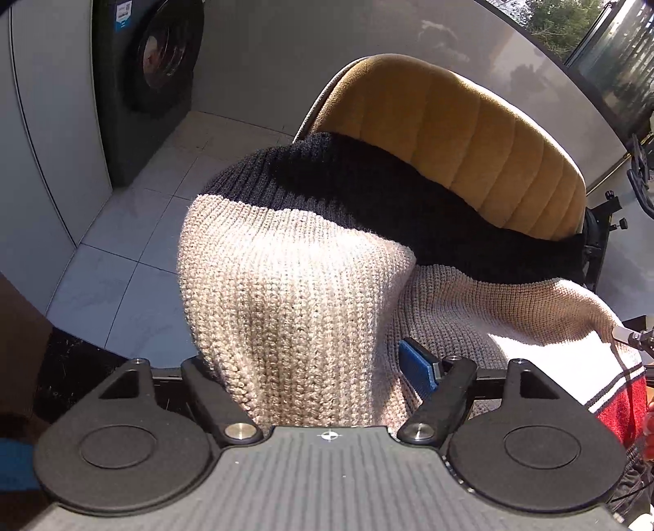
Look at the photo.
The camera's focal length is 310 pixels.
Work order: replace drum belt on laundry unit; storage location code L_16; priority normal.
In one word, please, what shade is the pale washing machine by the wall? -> Dark
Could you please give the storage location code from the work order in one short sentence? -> The storage location code is L_16.
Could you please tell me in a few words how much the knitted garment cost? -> Can't tell from the photo.
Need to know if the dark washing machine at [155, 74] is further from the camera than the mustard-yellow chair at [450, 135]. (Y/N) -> Y
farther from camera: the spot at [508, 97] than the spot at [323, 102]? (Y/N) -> Y
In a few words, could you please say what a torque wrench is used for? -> Tightening bolts to a set torque.
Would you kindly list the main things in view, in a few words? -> Padded chair, knitted garment, washing machine, tiled floor, gripper.
